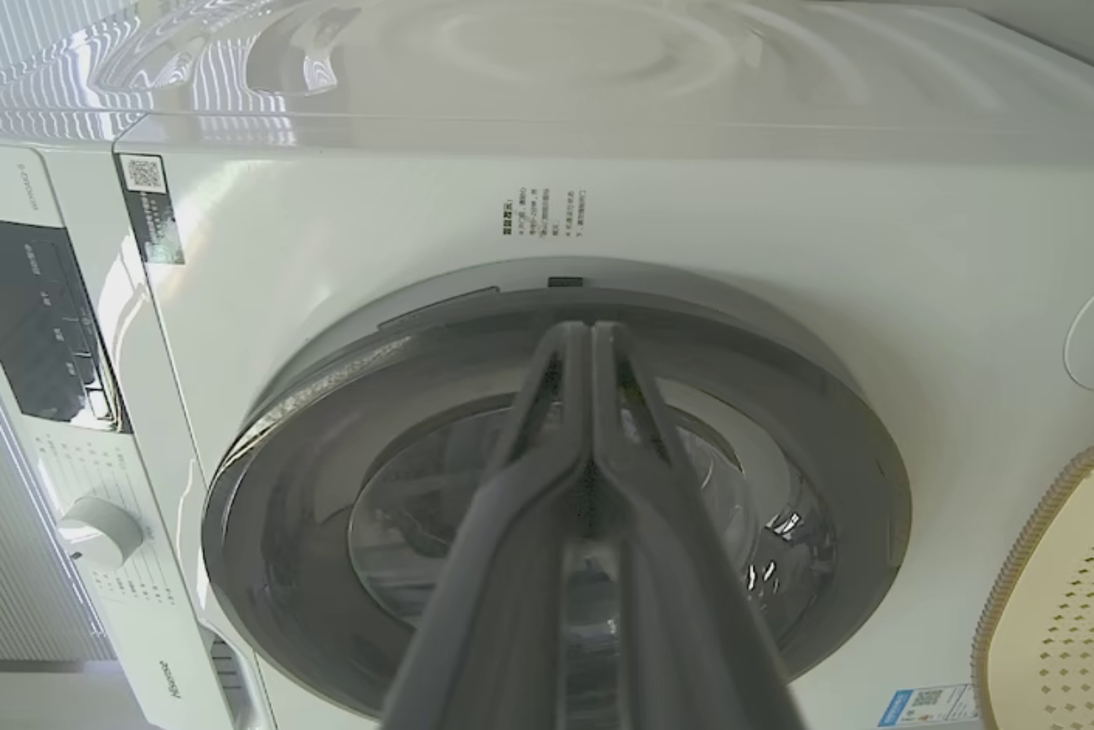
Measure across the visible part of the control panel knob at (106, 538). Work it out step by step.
Real span: about 5.2 cm
Edges: (62, 517), (132, 551)
Span in the image = sqrt((132 - 62)^2 + (551 - 517)^2) = 78 px
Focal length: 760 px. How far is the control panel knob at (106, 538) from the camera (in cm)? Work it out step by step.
Distance = focal length * real span / span in the image = 760 * 5.2 / 78 = 50.7 cm
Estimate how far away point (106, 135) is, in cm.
40.5
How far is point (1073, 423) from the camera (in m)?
0.535
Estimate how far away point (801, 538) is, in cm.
53.3
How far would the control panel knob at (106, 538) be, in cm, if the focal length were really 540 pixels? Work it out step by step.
Distance = focal length * real span / span in the image = 540 * 5.2 / 78 = 36.0 cm
